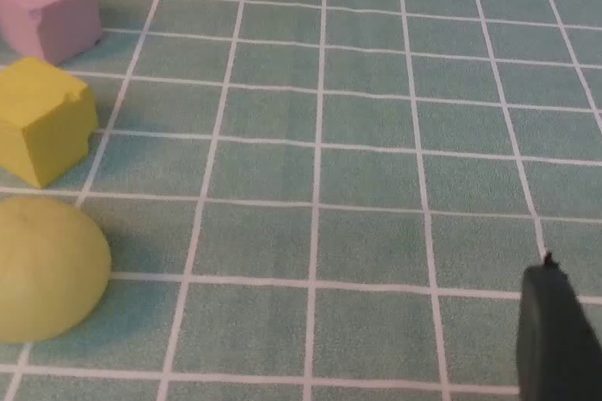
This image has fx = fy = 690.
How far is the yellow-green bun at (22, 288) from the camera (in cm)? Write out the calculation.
True size ≈ 4.9 cm
Edge pixels: (22, 197), (22, 343)
Size in the image = 343 - 197 = 146 px
Depth = focal length × true size / size in the image = 690 × 4.9 / 146 = 23.2 cm
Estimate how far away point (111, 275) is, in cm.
26.6
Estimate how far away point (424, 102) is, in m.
0.358
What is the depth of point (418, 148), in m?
0.333
